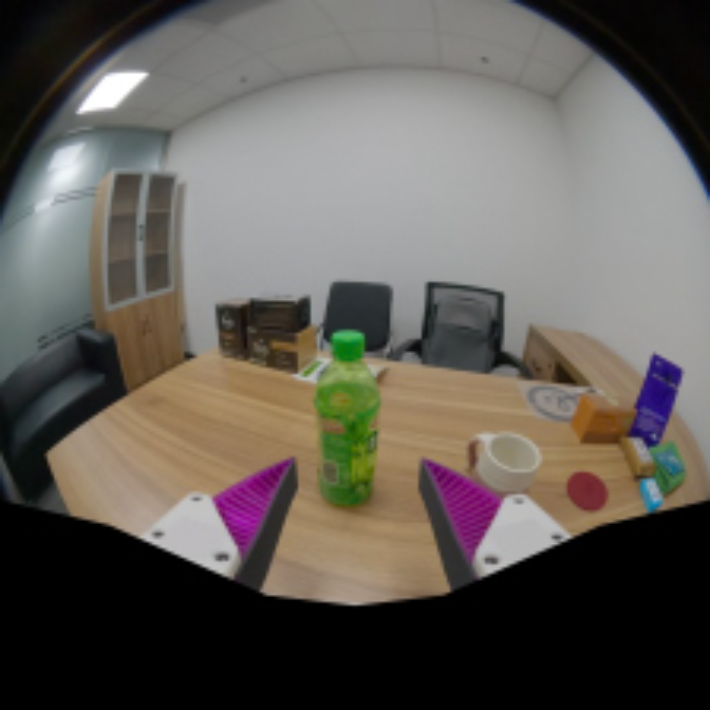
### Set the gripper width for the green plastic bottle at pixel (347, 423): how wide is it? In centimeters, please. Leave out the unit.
6

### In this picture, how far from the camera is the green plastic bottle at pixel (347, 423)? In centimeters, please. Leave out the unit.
26

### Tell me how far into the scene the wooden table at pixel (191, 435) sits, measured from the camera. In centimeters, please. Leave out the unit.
41

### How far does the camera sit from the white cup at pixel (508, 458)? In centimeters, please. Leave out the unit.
31

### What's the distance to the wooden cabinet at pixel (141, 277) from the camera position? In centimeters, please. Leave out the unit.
190

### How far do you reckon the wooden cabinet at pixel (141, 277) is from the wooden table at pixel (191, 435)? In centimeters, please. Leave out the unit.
243

